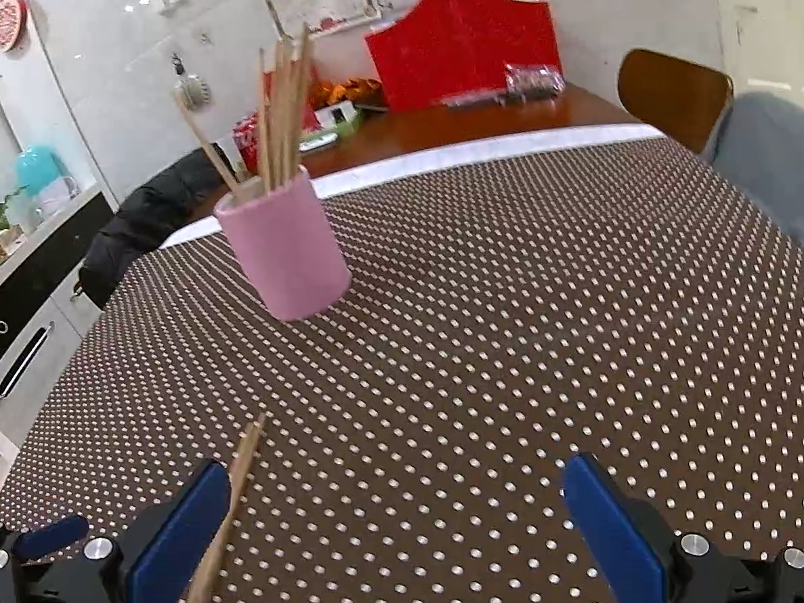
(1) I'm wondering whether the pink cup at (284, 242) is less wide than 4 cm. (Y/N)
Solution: N
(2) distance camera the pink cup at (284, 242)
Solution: Roughly 0.305 m
